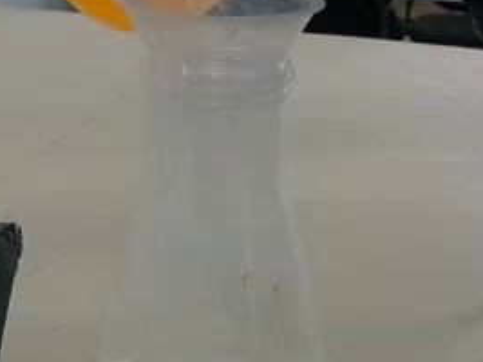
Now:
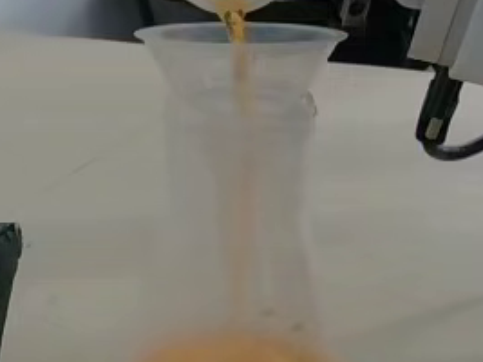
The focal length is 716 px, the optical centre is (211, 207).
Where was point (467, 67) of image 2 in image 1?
moved
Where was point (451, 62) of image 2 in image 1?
moved
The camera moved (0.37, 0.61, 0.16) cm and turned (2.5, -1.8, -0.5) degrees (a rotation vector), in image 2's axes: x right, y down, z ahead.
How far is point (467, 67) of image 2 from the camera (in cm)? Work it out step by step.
Match in image 1: it moved, so can't triangulate
Estimated depth ≈ 19.9 cm
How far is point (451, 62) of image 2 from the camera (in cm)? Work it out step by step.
Match in image 1: it moved, so can't triangulate
Estimated depth ≈ 20.1 cm
